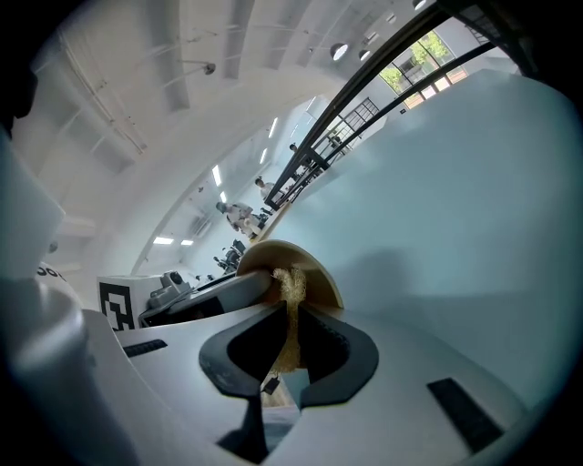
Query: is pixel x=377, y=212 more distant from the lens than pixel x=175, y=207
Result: no
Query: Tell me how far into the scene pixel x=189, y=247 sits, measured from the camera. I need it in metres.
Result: 5.52
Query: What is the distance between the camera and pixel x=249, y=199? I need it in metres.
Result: 5.75
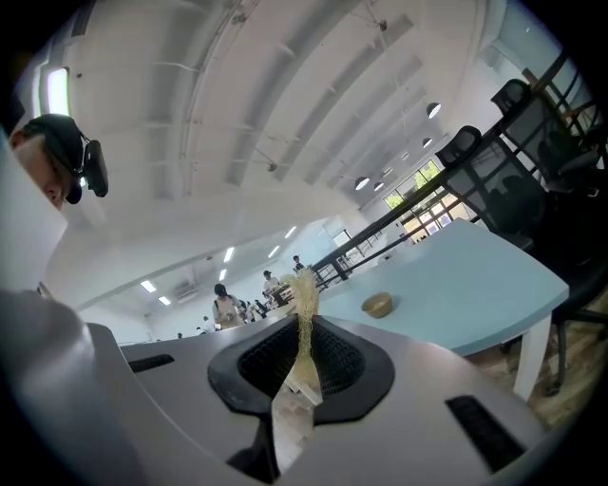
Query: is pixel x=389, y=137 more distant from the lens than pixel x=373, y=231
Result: yes
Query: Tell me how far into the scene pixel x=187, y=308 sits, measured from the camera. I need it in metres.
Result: 4.35
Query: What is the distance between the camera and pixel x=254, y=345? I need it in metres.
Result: 0.06
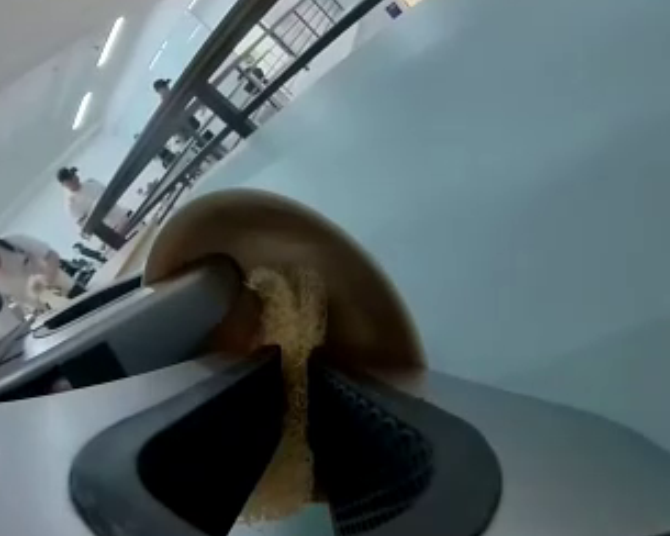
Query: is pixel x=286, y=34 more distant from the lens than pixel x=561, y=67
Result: yes
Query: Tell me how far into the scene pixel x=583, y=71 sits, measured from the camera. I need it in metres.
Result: 0.16
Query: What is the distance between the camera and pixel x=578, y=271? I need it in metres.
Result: 0.12
